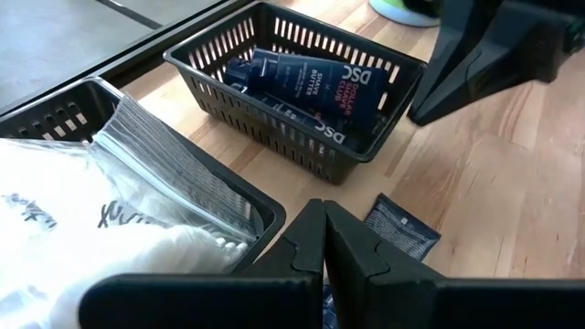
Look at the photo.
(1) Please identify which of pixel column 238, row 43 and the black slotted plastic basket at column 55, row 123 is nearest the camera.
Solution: the black slotted plastic basket at column 55, row 123
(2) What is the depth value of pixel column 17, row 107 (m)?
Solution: 0.207 meters
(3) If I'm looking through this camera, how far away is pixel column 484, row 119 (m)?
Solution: 0.261 meters
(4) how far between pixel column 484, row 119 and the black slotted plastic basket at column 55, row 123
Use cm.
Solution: 32.5 centimeters
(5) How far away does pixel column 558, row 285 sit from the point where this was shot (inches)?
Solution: 1.4 inches
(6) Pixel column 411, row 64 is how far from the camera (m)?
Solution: 0.211 meters
